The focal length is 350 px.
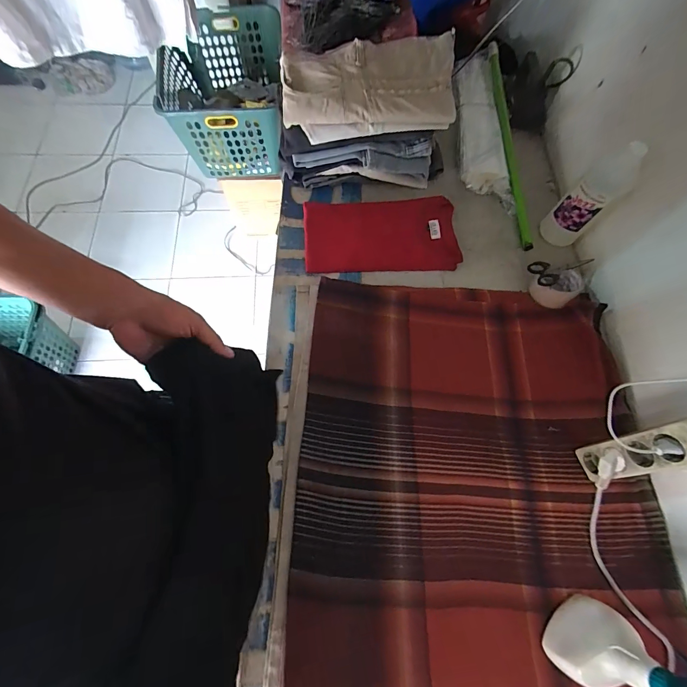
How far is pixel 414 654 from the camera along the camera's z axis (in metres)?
0.500

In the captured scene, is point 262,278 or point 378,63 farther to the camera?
point 262,278

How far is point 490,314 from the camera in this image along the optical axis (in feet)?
2.343

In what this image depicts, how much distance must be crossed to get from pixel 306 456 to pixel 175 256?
1554 mm

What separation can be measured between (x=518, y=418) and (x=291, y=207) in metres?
0.661

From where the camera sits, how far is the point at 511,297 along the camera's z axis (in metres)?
0.728

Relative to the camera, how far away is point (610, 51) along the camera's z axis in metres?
0.756

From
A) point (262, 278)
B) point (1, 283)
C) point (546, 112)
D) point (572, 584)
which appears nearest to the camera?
point (1, 283)

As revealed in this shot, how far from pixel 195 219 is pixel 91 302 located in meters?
1.584

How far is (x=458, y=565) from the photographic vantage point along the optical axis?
1.794 ft

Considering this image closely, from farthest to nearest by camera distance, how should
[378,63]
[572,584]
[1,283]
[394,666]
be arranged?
[378,63] > [572,584] > [394,666] > [1,283]

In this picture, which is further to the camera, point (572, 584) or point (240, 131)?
point (240, 131)

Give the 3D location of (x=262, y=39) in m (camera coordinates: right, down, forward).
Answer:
(-0.324, -1.214, 1.402)

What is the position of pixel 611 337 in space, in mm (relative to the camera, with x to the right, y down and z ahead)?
(529, -11, 693)

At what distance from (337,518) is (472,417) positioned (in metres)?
0.291

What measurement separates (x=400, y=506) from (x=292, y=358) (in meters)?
0.318

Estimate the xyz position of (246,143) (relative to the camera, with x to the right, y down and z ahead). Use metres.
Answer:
(-0.340, -0.699, 1.228)

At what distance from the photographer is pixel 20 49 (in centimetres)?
61.1

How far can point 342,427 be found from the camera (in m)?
0.619

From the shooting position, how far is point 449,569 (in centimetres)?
54.5

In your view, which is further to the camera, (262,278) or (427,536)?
(262,278)

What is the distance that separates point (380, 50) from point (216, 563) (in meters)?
0.932

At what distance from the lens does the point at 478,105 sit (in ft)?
3.017
